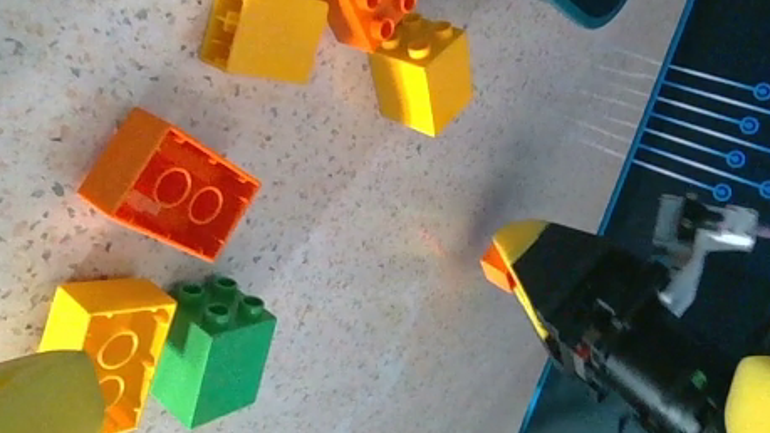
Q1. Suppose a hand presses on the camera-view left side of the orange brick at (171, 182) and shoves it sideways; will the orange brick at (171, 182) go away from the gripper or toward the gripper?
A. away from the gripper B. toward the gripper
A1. B

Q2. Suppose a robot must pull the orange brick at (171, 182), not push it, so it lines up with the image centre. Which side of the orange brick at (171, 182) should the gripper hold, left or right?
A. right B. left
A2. A

